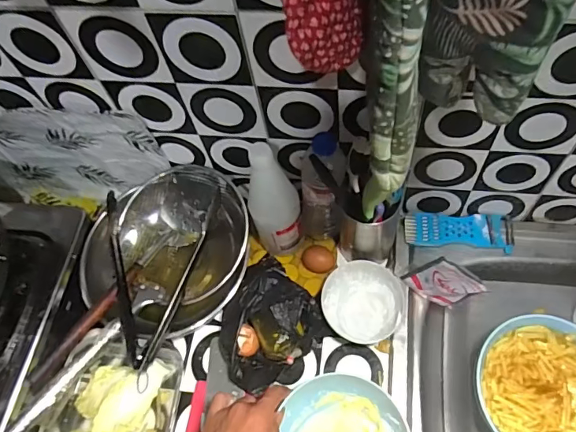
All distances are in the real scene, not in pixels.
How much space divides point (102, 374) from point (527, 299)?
0.620 meters

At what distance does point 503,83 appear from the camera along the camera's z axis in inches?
11.95

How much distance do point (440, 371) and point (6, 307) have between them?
2.111ft

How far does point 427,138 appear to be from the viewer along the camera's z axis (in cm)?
57.5

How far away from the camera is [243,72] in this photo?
525 millimetres

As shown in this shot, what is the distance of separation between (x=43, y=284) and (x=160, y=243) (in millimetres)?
165

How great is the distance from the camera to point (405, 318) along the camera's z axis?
0.661 metres

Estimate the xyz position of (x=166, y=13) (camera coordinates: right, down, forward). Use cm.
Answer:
(-12.5, -21.0, 47.2)

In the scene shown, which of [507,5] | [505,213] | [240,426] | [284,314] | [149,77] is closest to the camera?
[507,5]

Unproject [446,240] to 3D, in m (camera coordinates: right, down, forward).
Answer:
(0.256, 0.039, 0.706)

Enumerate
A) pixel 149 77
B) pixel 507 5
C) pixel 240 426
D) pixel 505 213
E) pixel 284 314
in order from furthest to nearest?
pixel 505 213
pixel 284 314
pixel 149 77
pixel 240 426
pixel 507 5

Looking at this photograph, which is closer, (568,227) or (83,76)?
(83,76)

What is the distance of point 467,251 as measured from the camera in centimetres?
69.7

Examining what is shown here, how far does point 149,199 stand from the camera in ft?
2.353

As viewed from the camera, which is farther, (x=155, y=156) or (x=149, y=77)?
(x=155, y=156)

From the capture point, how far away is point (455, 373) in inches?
26.01

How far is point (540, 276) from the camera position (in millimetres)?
702

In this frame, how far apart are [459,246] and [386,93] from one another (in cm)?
51.2

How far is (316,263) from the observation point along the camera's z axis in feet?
2.323

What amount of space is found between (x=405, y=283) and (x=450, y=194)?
0.160 meters

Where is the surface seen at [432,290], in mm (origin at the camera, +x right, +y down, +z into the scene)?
(212, 109, 642)

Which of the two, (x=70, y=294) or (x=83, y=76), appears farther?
(x=70, y=294)

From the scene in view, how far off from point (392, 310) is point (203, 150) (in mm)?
370
